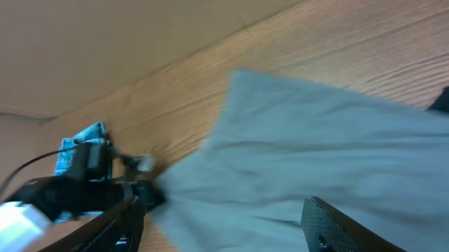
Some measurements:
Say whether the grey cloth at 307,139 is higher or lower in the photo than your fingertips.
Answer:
higher
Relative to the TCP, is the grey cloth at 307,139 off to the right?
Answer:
yes
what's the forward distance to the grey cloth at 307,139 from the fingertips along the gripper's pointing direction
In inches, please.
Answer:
13.4 in
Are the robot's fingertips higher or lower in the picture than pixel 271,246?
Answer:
higher
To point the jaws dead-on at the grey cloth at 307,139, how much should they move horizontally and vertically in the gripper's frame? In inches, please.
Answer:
6.8 in to the right and 5.9 in down
